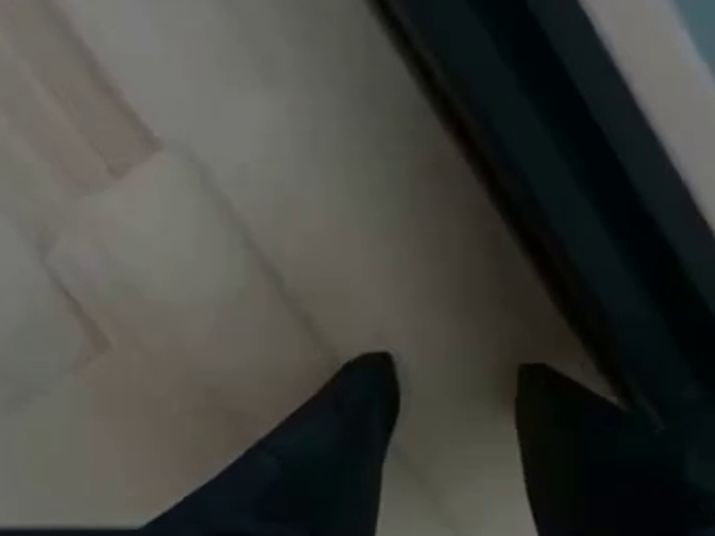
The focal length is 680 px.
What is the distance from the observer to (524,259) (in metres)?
0.10

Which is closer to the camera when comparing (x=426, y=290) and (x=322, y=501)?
(x=322, y=501)

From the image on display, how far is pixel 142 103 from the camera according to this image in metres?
0.10

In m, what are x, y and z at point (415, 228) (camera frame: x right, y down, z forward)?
(0.009, -0.006, 0.103)

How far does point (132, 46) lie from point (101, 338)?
1.70 inches

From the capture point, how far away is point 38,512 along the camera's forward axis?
0.348ft

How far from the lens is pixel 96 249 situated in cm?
10.2

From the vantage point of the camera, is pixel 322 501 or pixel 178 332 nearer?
pixel 322 501

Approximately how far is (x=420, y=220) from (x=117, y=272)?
0.151 feet

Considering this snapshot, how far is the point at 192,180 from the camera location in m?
0.10

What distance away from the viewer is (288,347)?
0.10m

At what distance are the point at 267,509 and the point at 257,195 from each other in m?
0.05

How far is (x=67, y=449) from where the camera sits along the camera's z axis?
105 mm

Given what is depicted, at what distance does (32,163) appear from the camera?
3.96 inches

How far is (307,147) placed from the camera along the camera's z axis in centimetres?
10.1

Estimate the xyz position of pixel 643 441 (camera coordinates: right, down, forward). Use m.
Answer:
(0.033, 0.020, 0.075)

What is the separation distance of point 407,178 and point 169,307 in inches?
1.61

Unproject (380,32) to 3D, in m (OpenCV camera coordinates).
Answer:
(0.003, -0.035, 0.100)

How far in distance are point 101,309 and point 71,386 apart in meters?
0.01

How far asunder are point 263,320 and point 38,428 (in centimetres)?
3.8

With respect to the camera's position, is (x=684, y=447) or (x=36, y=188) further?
(x=36, y=188)
